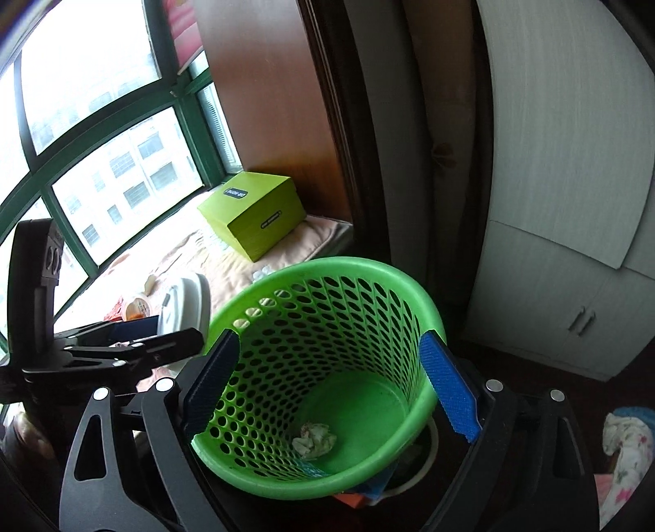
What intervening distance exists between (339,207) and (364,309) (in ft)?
0.631

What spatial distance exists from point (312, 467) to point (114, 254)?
0.943 meters

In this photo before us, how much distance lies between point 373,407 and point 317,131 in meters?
0.439

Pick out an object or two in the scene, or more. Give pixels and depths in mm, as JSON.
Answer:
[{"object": "crumpled tissue", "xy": [315, 439], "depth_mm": 305}, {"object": "basket", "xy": [368, 270], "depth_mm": 287}]

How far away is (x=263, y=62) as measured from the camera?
1.004 feet

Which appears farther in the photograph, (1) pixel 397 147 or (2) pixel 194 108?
(2) pixel 194 108

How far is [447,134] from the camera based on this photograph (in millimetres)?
494

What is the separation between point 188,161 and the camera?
0.844 metres

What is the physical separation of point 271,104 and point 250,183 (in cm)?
15.9

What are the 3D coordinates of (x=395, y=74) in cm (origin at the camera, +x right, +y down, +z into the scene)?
(13.1, -37.7, 38.5)

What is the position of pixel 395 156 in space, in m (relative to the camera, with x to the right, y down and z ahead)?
(0.133, -0.217, 0.463)

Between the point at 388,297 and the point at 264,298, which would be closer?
the point at 388,297

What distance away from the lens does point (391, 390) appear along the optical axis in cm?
36.3

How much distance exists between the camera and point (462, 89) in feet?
1.289

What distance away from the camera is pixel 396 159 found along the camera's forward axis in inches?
18.37

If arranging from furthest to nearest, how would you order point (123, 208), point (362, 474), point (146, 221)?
1. point (146, 221)
2. point (123, 208)
3. point (362, 474)

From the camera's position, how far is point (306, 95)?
0.313 meters

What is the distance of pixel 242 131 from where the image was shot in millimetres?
462
